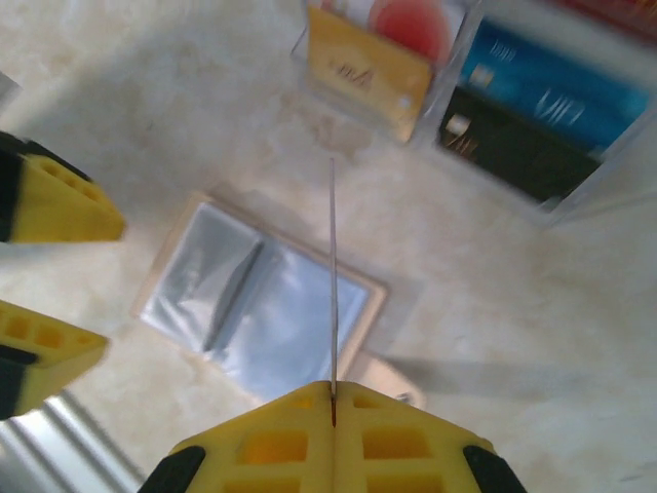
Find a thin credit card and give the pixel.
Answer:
[334, 278]

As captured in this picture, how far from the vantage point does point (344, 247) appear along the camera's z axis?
0.275m

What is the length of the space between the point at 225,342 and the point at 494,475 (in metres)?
0.240

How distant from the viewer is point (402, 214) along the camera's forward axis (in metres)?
0.269

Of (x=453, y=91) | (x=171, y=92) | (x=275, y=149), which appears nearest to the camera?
(x=453, y=91)

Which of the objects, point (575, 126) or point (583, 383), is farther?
point (583, 383)

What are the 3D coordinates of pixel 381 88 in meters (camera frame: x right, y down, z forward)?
(0.032, -0.100, 0.249)

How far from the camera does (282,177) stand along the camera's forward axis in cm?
28.9

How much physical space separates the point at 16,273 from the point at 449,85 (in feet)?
1.163

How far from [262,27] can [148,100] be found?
4.18 inches

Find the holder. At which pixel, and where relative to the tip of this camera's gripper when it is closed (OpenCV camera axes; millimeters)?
(262, 309), offset (-45, 4, 179)

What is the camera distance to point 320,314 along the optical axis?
265 millimetres

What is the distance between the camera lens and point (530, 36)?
19.3cm

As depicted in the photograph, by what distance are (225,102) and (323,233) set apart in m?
0.128

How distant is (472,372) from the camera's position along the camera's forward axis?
9.88 inches

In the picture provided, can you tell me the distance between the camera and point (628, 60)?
0.603 ft

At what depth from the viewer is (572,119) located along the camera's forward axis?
0.670 feet

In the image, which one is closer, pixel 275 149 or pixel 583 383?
pixel 583 383

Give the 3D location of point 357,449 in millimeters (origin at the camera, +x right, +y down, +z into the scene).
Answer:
(5, 31, 63)
